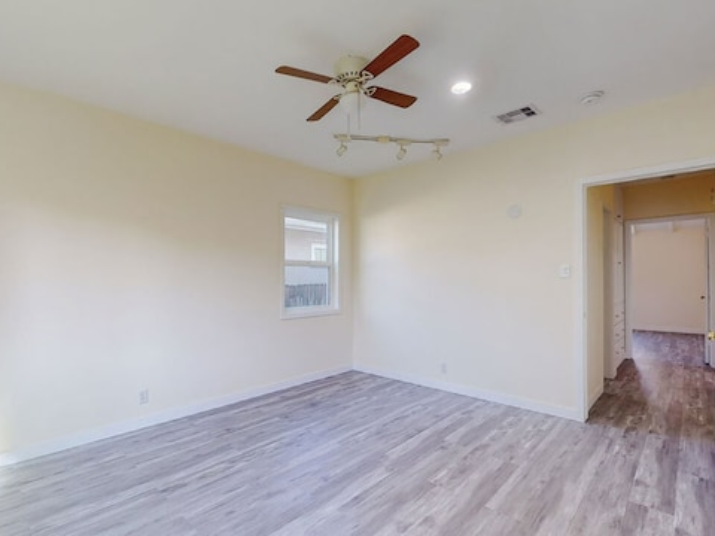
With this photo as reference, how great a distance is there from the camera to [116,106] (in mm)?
2968

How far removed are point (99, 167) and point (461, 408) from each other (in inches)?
155

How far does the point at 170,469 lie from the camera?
253 centimetres

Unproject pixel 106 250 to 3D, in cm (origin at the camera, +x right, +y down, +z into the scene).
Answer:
(-209, -14, 301)

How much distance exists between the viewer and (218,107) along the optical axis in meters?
3.06

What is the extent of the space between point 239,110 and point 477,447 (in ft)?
10.8

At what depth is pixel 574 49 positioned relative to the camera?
8.07ft

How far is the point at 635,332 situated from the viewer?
363 inches

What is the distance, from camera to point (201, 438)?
3027mm

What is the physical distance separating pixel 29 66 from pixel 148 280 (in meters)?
1.73

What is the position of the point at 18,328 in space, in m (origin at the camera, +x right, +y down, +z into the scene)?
(-2.45, 0.44, 2.57)

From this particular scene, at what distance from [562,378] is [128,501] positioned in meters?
3.58

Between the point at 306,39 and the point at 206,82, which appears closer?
the point at 306,39

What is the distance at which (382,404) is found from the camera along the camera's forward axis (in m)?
3.93

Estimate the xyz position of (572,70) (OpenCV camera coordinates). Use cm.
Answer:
(143, -133, 271)

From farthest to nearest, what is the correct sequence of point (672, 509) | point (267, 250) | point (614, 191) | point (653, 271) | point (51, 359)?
point (653, 271) → point (614, 191) → point (267, 250) → point (51, 359) → point (672, 509)

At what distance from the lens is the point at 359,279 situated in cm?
534

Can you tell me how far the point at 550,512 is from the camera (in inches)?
87.4

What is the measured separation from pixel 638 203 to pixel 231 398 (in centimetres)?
636

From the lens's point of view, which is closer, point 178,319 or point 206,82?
point 206,82

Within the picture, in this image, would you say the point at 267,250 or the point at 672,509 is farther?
the point at 267,250

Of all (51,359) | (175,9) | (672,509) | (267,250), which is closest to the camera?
(175,9)

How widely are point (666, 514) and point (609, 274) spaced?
347 centimetres
